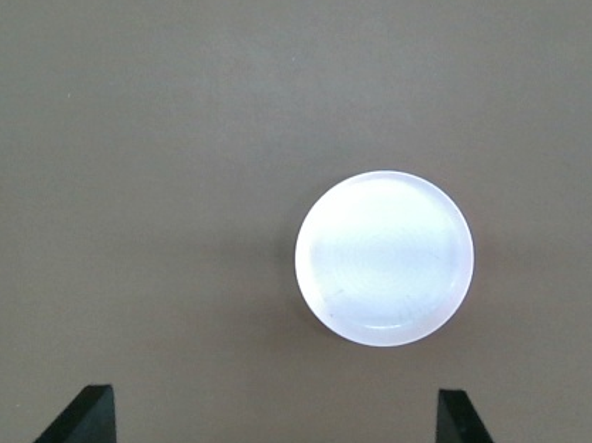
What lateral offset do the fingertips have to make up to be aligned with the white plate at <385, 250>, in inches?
right: 3.4

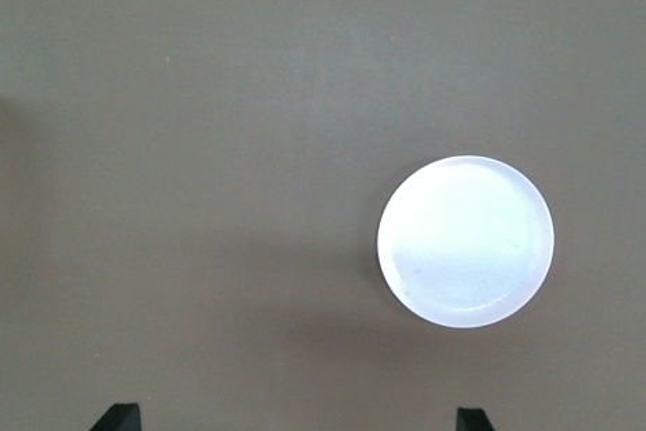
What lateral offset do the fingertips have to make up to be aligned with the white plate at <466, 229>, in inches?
right: 6.0

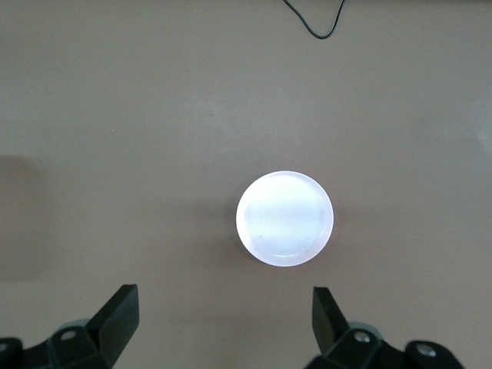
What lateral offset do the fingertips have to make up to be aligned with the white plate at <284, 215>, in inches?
right: 3.4

